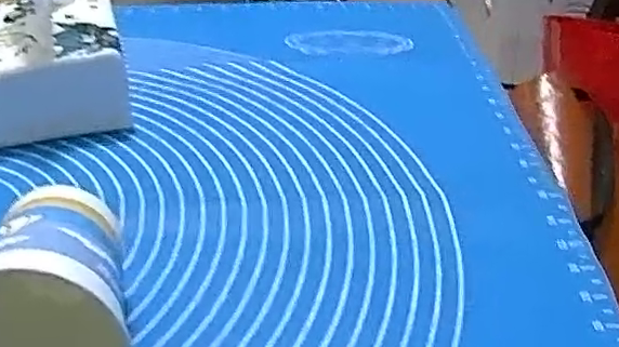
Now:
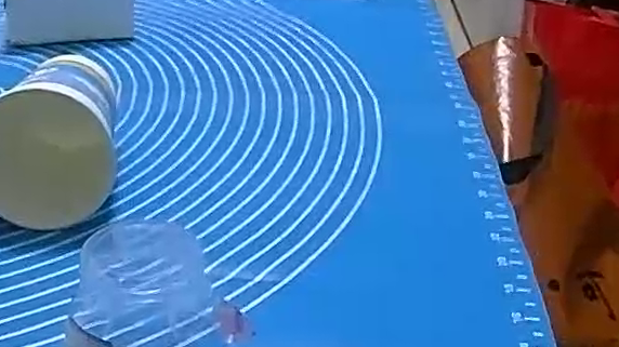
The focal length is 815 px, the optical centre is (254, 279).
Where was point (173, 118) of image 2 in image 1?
[196, 245]
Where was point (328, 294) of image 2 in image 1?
out of view
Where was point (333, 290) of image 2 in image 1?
out of view
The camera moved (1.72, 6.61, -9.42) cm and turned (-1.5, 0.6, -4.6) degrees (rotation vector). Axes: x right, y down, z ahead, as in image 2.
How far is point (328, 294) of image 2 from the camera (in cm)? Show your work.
In image 1: out of view, so can't triangulate
Depth by eye ≈ 34.0 cm
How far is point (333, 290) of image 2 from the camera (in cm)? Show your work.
In image 1: out of view, so can't triangulate
Depth by eye ≈ 34.2 cm
